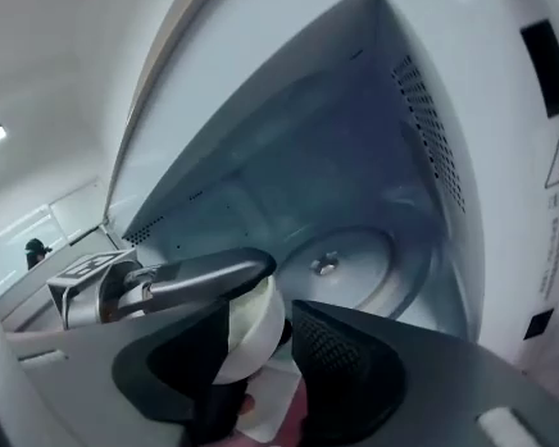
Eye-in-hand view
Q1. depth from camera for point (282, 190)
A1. Roughly 365 mm.

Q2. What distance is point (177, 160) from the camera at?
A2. Roughly 82 mm.

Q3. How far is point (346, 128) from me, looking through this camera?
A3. Roughly 257 mm.

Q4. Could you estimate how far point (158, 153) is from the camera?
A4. Roughly 79 mm.

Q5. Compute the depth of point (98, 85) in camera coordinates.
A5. Roughly 1370 mm.

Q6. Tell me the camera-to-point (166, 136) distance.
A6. Roughly 70 mm.

